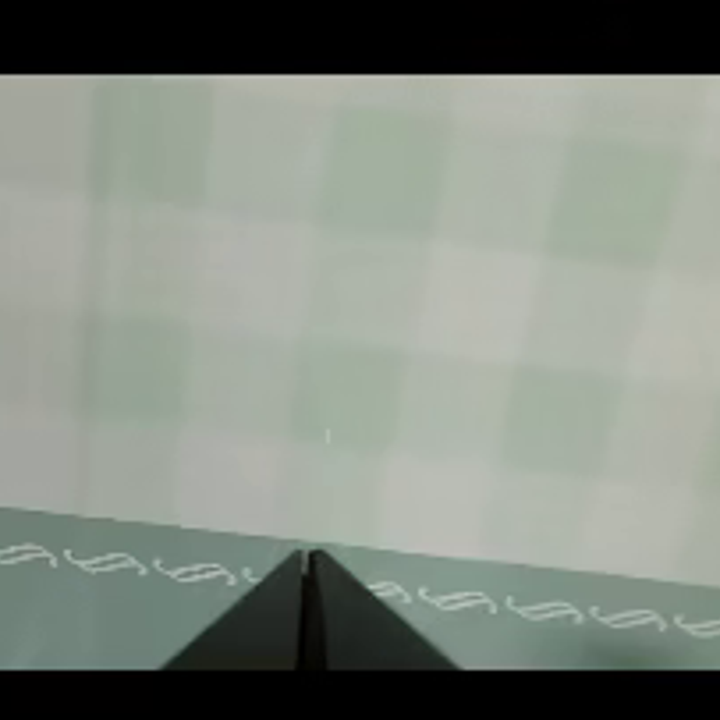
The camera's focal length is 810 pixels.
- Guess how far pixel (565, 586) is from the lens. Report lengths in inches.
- 13.6 inches
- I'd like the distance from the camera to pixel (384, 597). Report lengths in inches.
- 13.4 inches
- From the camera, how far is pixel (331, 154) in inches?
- 11.5 inches
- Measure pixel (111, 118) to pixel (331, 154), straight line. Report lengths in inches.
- 3.1 inches
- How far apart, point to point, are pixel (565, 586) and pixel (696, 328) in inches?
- 4.6 inches
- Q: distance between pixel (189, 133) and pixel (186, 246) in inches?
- 1.5 inches
